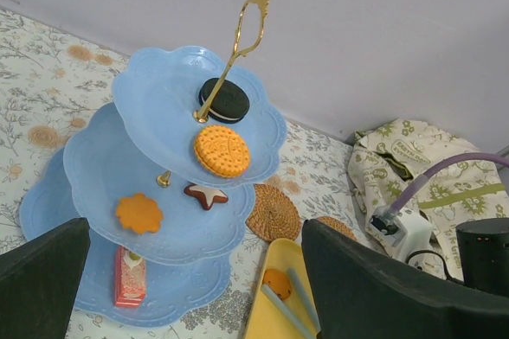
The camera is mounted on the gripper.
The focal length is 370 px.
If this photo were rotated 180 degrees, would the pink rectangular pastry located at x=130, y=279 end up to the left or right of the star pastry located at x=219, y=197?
right

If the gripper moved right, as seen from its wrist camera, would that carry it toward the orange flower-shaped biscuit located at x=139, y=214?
no

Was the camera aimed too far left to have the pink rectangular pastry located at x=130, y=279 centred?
no

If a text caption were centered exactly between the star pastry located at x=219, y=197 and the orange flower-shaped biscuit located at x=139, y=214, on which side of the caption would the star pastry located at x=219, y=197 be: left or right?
right

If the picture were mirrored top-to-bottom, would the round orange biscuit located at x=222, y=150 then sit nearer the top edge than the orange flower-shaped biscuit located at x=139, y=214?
no

